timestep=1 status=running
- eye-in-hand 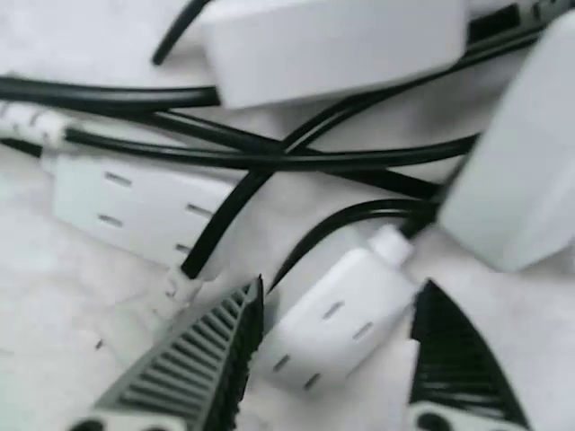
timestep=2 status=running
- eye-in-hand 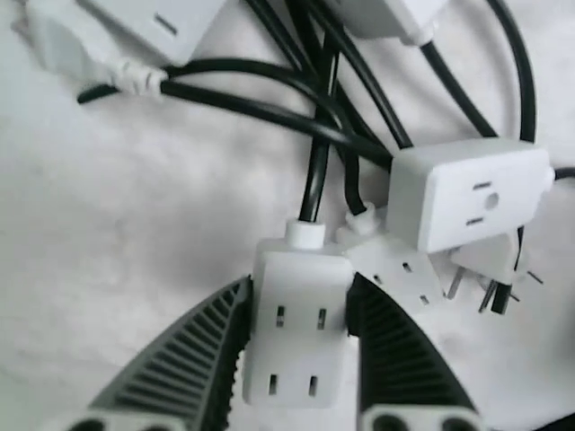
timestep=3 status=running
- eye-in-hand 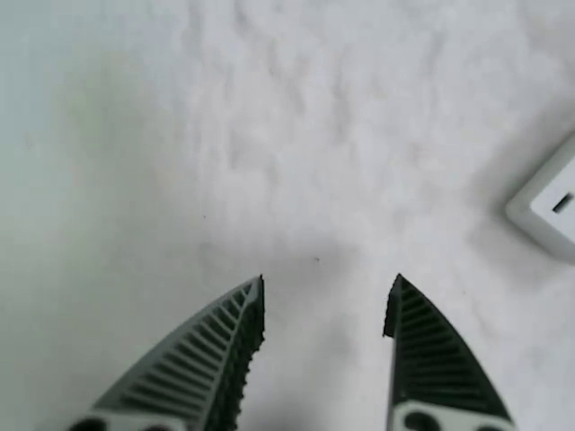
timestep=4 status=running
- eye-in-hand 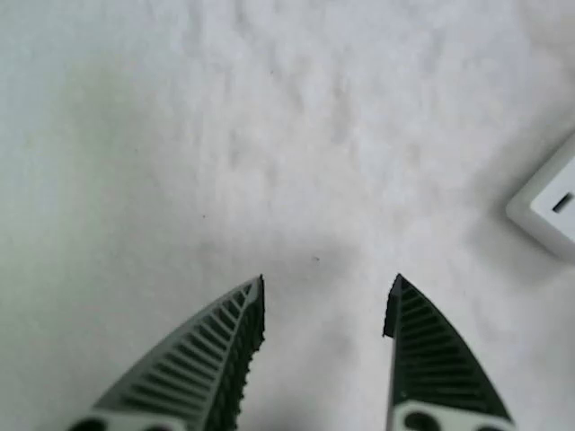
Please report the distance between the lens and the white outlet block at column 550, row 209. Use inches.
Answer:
4.6in
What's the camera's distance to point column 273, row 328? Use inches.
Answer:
5.5in
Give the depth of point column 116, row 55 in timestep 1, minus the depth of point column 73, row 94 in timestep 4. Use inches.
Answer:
-1.9in
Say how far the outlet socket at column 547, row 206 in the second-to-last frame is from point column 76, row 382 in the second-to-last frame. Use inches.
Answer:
6.7in
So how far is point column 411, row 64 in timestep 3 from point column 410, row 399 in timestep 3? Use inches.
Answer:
4.0in
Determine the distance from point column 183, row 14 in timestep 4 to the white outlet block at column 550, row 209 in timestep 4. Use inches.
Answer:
5.3in
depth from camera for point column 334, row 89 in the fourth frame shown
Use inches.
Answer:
5.4in
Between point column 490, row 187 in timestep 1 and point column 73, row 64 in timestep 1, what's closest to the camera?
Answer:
point column 490, row 187 in timestep 1
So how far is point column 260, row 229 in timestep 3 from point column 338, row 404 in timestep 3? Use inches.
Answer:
2.5in
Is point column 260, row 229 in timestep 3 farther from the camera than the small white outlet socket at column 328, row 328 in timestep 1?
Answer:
yes
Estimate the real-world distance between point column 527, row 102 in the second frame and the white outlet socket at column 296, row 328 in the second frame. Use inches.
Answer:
3.9in
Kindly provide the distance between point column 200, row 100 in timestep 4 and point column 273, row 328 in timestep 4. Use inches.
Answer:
3.3in
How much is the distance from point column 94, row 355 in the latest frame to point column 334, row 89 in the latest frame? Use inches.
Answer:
5.1in
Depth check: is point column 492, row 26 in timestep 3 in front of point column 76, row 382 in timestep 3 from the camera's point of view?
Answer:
yes
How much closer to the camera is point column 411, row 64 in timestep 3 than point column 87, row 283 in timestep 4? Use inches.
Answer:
0.9in
